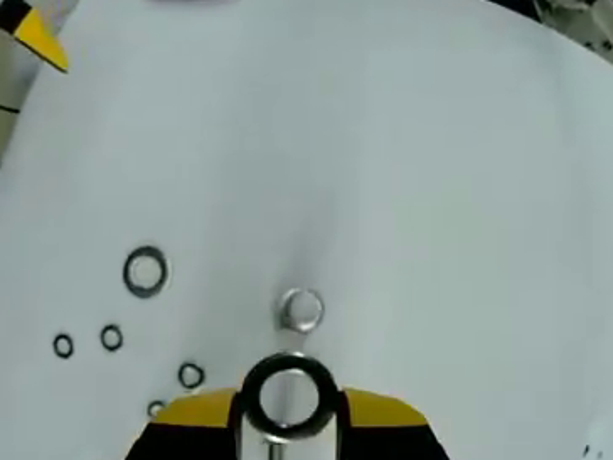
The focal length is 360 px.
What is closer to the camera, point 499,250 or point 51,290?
point 51,290

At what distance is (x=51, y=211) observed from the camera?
0.225 metres

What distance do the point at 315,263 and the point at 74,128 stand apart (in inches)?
8.78

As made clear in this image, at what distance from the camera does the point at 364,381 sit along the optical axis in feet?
0.715

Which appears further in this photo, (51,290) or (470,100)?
(470,100)

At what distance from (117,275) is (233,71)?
0.180 meters

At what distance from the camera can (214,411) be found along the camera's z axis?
0.272 feet

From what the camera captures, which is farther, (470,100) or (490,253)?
(470,100)

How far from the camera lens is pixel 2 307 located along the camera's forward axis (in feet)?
0.667

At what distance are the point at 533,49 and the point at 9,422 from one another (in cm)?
62.7

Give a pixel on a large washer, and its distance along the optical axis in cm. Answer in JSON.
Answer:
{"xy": [287, 396], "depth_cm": 21.2}

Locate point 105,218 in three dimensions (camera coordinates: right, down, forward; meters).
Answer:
(-0.144, -0.009, 0.228)

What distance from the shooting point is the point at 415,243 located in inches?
9.58

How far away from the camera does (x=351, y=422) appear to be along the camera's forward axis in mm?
84

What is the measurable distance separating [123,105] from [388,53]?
228 mm

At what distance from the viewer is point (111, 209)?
0.230m

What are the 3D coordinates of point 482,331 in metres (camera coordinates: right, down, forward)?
(0.130, 0.073, 0.233)

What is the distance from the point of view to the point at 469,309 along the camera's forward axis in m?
0.236
